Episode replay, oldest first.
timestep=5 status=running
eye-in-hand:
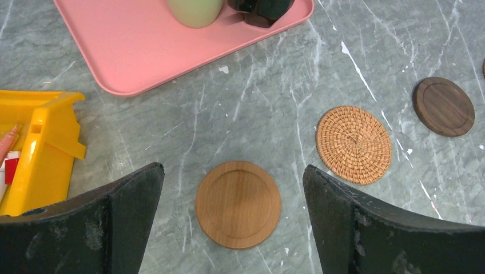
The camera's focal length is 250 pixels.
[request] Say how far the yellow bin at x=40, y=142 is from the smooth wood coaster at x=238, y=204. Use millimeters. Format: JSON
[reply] {"value_mm": 177}
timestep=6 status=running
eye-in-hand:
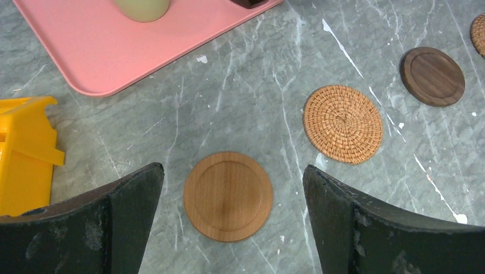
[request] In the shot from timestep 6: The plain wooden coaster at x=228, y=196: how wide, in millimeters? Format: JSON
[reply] {"value_mm": 90}
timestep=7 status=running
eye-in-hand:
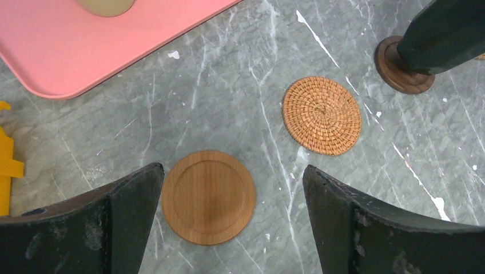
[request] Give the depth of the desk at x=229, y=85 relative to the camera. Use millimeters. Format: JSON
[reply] {"value_mm": 284}
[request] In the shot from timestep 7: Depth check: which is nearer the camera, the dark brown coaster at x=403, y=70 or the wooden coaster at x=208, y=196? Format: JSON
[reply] {"value": "wooden coaster"}
